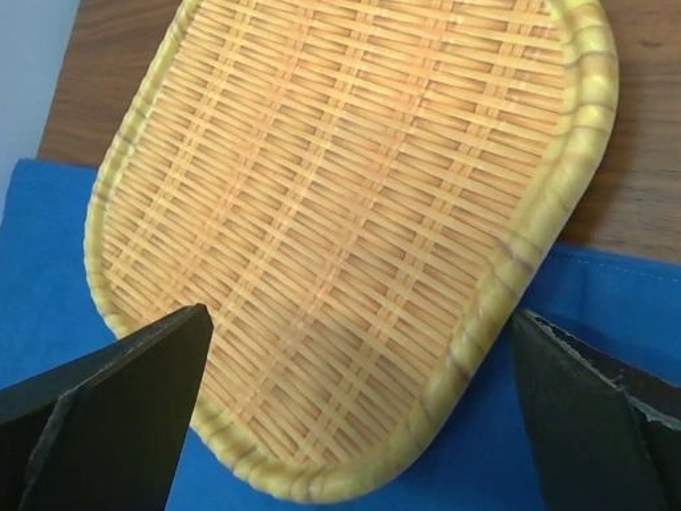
### How close are the fingertips to the cloth located at (x=643, y=351), distance-wise?
0.077 m

